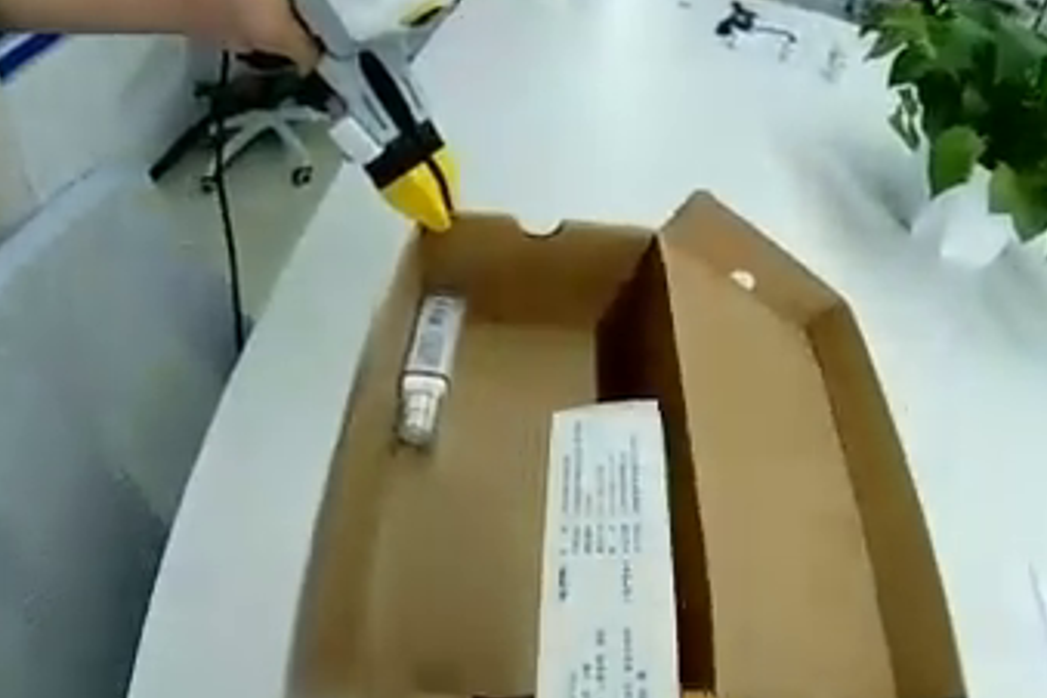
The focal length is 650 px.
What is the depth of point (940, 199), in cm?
59.8
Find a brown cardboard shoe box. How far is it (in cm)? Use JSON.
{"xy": [810, 591], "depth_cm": 30.5}
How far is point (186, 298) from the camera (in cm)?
35.7
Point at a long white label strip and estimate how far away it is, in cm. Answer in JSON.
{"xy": [603, 690], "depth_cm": 11.0}
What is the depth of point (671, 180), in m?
0.621
